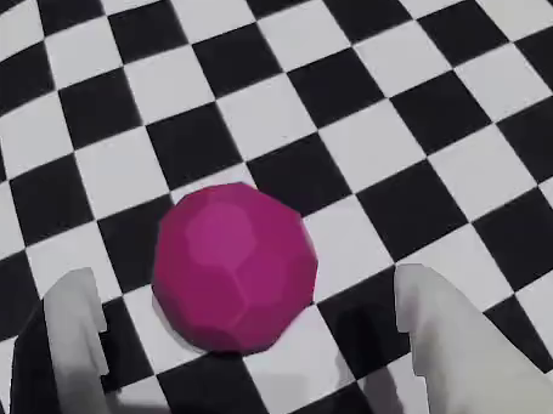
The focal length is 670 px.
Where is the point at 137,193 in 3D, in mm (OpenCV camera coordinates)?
(-34, -3, 162)

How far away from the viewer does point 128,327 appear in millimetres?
148

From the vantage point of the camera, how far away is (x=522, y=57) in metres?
0.169

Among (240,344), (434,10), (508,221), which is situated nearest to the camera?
(240,344)

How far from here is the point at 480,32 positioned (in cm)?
17.4

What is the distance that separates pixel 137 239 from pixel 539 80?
0.112m

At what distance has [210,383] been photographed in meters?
0.142

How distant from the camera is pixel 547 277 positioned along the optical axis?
0.465ft

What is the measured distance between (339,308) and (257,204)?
3.5 cm

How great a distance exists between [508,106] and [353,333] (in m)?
0.071

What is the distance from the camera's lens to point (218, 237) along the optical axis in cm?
12.2

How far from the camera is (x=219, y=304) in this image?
12.1 centimetres

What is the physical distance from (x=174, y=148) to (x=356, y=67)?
2.07 inches

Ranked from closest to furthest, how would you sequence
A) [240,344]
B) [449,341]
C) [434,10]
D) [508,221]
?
[449,341] < [240,344] < [508,221] < [434,10]

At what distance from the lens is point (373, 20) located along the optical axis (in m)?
0.180

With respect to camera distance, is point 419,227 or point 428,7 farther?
point 428,7

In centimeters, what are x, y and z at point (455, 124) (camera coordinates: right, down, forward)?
(4.5, -2.1, 16.2)

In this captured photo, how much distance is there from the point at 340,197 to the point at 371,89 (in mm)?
32

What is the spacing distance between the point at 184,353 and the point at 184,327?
0.020 m

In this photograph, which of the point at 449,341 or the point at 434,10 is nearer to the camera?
the point at 449,341

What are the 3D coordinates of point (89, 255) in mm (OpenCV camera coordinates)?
(-46, 12, 154)

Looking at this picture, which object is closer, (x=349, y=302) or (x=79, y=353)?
(x=79, y=353)

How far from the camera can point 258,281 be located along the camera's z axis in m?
0.121
